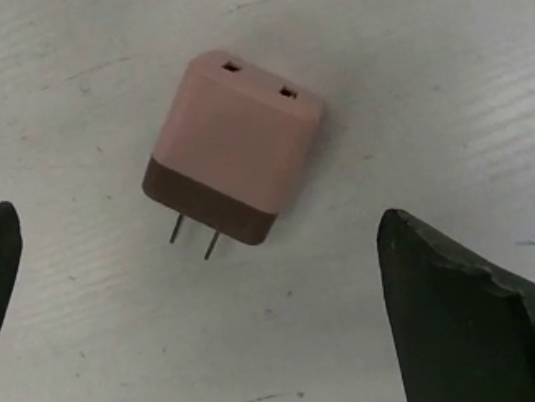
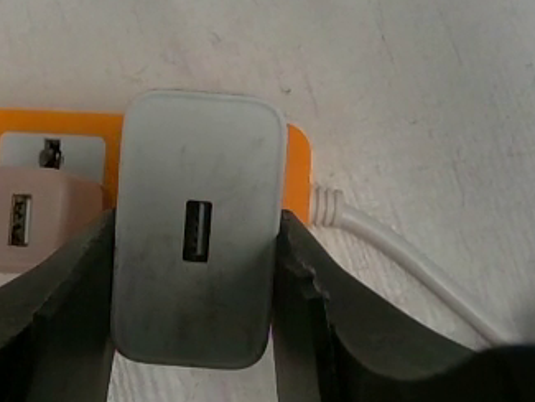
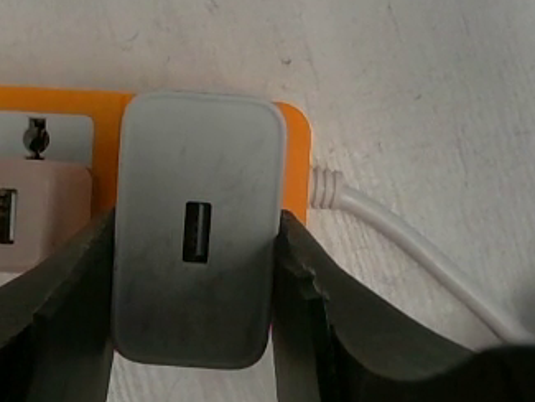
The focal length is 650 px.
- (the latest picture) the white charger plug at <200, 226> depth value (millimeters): 123
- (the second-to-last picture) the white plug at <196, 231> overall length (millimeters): 52
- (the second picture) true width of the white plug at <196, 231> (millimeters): 31
